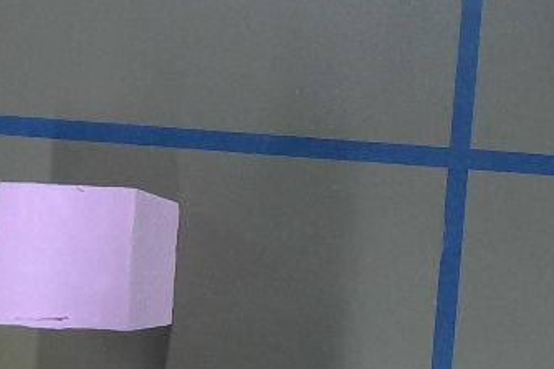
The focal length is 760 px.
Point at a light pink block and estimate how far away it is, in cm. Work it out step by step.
Position in the image: (81, 255)
Edge pixels: (77, 326), (85, 185)
Apparent size = sqrt((85 - 77)^2 + (326 - 185)^2) = 141 px
Real size ≈ 5.9 cm
Depth = focal length * real size / apparent size = 760 * 5.9 / 141 = 31.8 cm
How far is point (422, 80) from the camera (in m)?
0.377
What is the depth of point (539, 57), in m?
0.375
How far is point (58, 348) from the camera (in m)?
0.380
